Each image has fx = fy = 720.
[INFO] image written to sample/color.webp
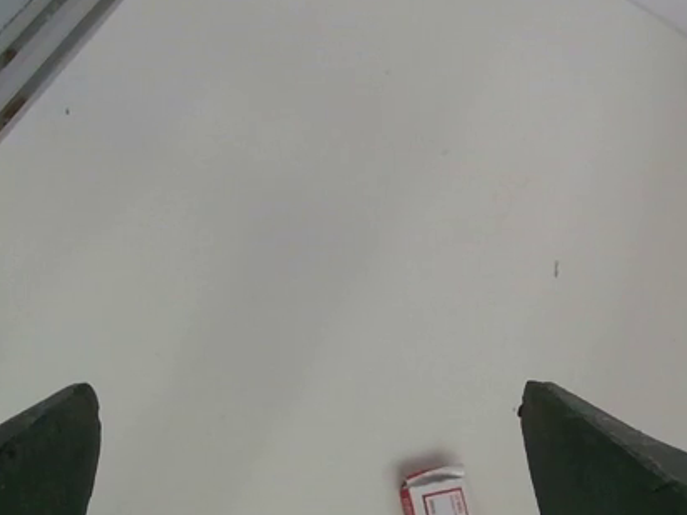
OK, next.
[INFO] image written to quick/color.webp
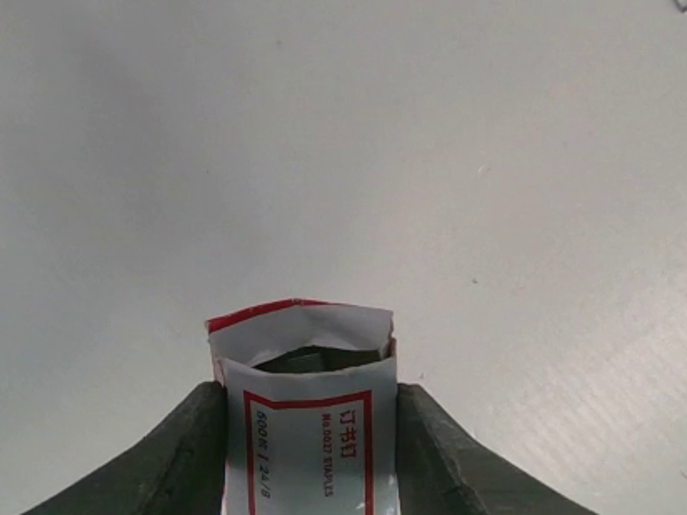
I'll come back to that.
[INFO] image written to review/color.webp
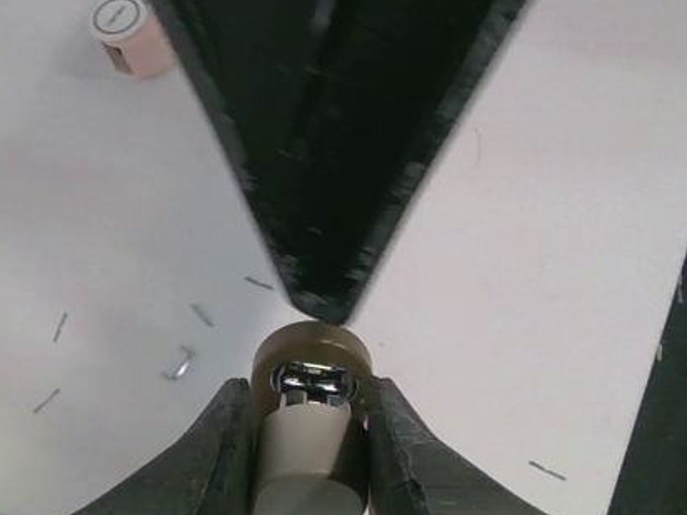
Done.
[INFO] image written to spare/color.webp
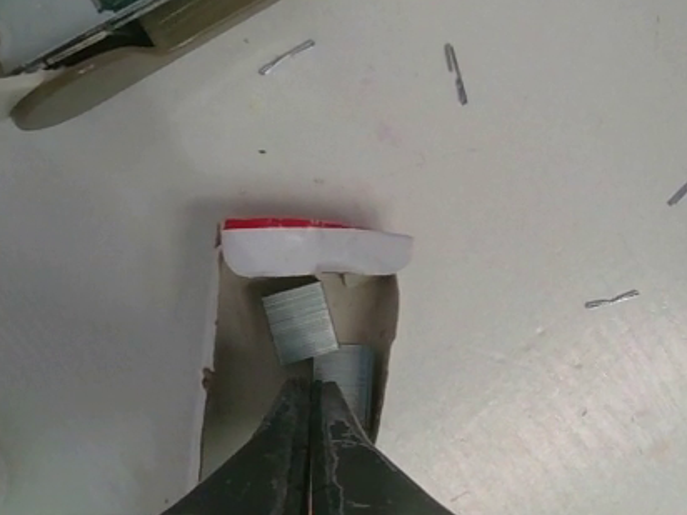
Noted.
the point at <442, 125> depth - 15 cm.
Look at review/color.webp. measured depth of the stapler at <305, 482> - 12 cm.
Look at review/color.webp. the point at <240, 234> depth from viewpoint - 29 cm.
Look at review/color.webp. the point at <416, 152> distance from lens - 12 cm.
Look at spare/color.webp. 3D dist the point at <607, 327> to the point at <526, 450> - 3 cm.
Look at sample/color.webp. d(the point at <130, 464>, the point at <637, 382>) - 33 cm.
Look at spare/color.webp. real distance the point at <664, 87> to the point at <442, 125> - 5 cm.
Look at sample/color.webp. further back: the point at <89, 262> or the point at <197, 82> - The point at <197, 82>.
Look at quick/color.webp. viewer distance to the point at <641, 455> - 23 cm.
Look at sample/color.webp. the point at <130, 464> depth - 37 cm.
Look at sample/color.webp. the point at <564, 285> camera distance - 50 cm.
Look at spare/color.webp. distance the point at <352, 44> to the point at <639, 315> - 9 cm.
